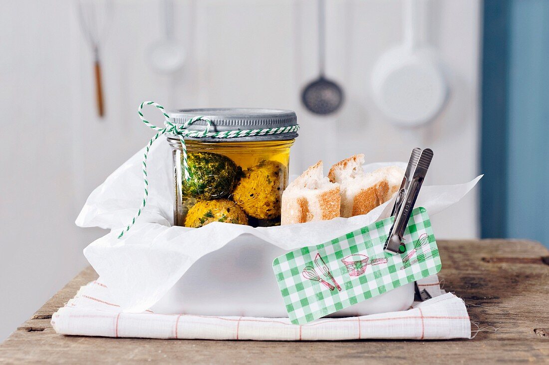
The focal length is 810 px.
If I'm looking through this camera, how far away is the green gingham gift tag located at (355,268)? It's about 54.8 cm away.
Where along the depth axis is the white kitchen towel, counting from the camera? 53.5 cm or so.
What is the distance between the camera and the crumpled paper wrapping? About 53.8 cm from the camera.
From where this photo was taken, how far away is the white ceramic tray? Somewhere near 55.0 cm.
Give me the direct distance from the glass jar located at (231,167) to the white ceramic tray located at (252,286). I get 8.3 cm.
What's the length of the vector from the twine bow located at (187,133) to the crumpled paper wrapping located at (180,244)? It's about 7.8 cm.
